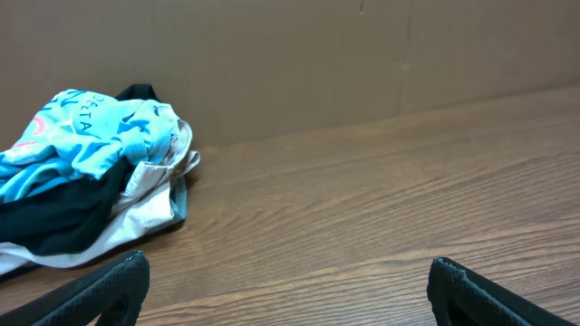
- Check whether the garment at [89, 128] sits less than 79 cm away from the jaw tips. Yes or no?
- Yes
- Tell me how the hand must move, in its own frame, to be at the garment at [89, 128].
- 27.4 cm left; 5.9 cm down; 30.6 cm forward
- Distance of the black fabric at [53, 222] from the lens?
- 30.5 cm
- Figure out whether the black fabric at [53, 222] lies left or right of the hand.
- Left
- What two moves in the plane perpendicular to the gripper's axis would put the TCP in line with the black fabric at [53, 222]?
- 24.9 cm left; 11.7 cm down
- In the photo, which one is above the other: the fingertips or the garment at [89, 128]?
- The garment at [89, 128]
